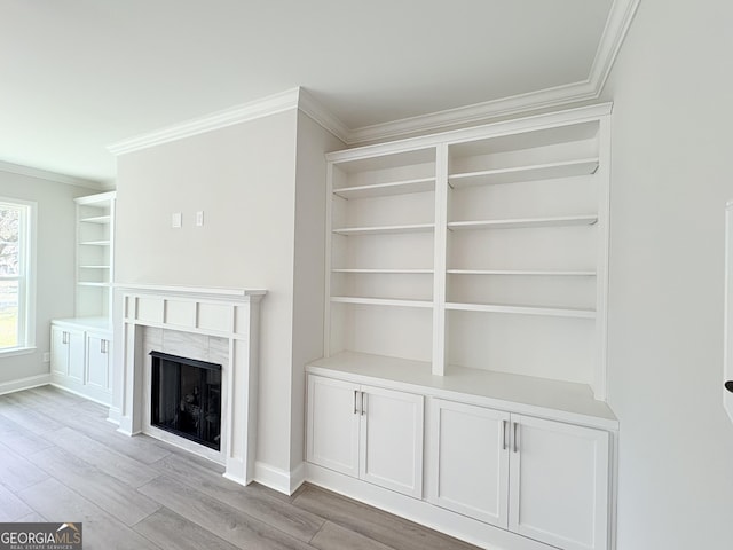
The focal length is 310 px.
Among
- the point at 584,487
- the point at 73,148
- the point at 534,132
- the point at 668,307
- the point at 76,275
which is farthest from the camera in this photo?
the point at 76,275

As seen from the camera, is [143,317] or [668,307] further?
[143,317]

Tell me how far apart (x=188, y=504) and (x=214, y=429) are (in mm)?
571

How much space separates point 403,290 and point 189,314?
175 centimetres

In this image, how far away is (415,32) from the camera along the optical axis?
1.64 m

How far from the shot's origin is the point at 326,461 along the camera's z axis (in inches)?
88.9

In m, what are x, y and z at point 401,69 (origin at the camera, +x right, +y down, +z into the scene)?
(0.21, -1.26, 1.93)

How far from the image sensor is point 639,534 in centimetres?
121

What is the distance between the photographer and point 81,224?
4.38 m

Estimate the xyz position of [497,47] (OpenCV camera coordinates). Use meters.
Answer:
(0.72, -1.25, 1.73)

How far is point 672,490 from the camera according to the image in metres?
0.94

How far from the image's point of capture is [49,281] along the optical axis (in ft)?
13.3

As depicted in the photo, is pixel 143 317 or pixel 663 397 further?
pixel 143 317

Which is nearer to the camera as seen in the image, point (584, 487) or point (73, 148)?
point (584, 487)

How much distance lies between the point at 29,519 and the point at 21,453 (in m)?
1.03

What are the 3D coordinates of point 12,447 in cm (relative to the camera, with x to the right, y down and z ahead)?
(-296, 144, 263)

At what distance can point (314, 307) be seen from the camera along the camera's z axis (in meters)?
2.43

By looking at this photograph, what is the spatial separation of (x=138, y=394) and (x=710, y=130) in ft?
12.9

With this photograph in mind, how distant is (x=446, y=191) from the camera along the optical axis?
2176mm

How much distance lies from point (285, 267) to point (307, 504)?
5.22 feet

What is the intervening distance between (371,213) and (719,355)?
7.51 feet

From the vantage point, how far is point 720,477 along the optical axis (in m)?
0.69

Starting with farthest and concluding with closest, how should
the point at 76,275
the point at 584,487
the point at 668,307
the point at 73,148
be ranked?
1. the point at 76,275
2. the point at 73,148
3. the point at 584,487
4. the point at 668,307
